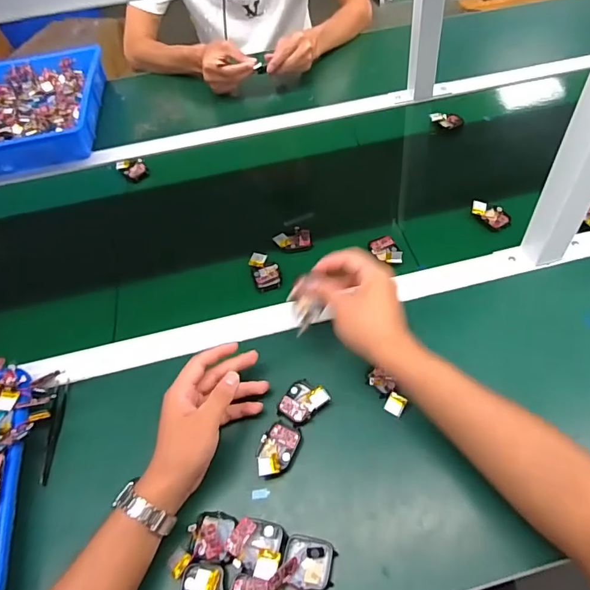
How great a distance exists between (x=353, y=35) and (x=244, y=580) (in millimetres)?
1037

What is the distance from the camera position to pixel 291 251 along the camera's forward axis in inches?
24.42

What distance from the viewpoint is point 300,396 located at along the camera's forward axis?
48.4 centimetres

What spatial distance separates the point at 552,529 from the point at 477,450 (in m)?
0.076

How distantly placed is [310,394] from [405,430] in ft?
0.349

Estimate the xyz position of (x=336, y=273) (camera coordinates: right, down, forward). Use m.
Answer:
(0.045, -0.024, 0.459)

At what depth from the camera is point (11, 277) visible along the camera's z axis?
1.277 meters

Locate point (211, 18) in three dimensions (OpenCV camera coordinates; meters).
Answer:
(-0.190, -0.637, 1.001)

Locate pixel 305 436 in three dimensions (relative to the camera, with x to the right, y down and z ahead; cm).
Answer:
(1.3, 14.7, 46.7)

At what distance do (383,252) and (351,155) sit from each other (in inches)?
30.64

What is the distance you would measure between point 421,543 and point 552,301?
0.324m

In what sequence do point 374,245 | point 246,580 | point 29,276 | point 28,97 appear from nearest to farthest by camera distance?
point 246,580 → point 374,245 → point 28,97 → point 29,276

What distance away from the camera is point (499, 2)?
206.0 cm

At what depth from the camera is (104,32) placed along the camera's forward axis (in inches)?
80.31

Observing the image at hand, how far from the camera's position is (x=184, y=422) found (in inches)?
16.37

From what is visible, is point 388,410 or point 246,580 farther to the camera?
point 388,410

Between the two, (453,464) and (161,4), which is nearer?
(453,464)

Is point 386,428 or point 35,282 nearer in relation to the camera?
point 386,428

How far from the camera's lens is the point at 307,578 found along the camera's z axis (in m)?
0.393

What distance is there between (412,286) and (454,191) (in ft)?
1.273

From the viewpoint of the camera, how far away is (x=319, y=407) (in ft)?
1.545

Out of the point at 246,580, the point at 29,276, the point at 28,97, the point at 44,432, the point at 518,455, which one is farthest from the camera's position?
the point at 29,276

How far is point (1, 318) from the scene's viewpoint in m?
0.624
